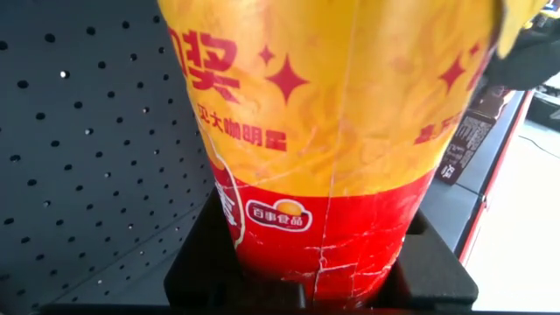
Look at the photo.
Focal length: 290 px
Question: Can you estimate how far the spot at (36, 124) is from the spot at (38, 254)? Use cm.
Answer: 12 cm

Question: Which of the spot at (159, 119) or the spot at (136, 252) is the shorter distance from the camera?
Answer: the spot at (159, 119)

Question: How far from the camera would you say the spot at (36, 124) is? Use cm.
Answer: 19 cm

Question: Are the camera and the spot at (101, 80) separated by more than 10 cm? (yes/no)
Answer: yes

